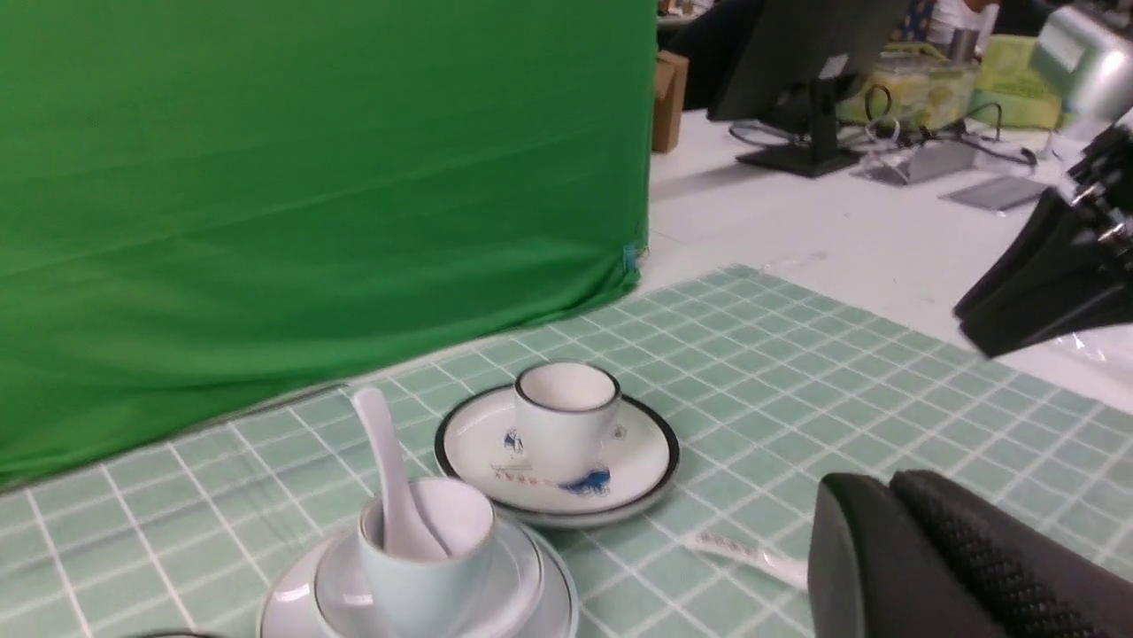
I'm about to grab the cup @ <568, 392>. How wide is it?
roughly 71 millimeters
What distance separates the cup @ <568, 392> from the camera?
roughly 607 millimeters
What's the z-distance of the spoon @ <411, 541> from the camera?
roughly 455 millimeters
